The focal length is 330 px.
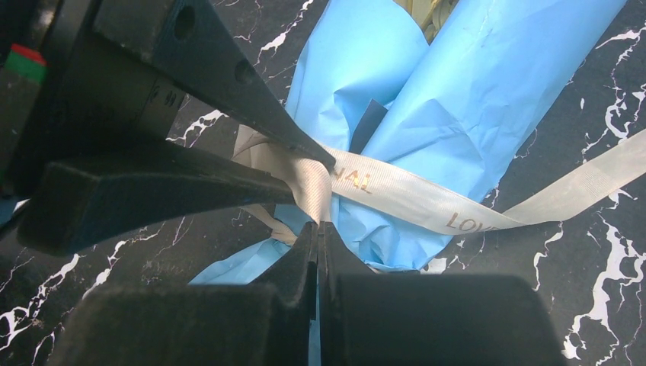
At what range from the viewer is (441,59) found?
0.168 metres

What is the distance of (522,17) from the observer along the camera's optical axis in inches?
6.41

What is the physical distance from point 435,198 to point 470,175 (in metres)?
0.029

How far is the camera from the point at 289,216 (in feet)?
0.574

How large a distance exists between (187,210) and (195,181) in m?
0.011

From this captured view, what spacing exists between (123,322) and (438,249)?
178mm

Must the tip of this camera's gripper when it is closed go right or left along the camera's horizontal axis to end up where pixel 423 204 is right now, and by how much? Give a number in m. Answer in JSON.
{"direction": "right", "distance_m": 0.060}

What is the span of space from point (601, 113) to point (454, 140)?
0.156 metres

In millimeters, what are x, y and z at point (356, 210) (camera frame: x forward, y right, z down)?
(175, 18, 12)

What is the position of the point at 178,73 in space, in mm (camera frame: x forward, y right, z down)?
(80, -35, -28)

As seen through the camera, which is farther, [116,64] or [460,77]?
[460,77]

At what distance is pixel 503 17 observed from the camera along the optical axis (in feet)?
0.532

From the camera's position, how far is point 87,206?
0.072 meters

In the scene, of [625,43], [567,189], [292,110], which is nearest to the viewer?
[292,110]

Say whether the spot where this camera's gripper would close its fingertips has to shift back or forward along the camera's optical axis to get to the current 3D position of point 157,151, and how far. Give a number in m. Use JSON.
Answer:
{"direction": "back", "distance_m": 0.035}

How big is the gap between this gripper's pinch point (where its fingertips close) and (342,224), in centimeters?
3.0

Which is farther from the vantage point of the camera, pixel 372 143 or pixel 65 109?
pixel 372 143

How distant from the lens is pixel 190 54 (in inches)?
3.19

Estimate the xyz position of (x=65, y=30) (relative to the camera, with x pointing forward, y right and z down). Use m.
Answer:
(0.064, -0.050, -0.030)

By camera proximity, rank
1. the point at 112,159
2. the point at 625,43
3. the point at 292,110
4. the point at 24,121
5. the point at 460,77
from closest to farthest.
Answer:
1. the point at 24,121
2. the point at 112,159
3. the point at 460,77
4. the point at 292,110
5. the point at 625,43

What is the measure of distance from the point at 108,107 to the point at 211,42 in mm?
32

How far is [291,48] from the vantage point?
316mm

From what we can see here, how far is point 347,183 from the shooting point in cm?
17.0

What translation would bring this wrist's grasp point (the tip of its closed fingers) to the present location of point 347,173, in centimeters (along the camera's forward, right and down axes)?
(2.0, 2.0, -2.4)

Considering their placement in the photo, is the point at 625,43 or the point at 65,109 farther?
the point at 625,43

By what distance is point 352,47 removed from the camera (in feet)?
0.614

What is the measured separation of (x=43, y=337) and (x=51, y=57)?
276mm
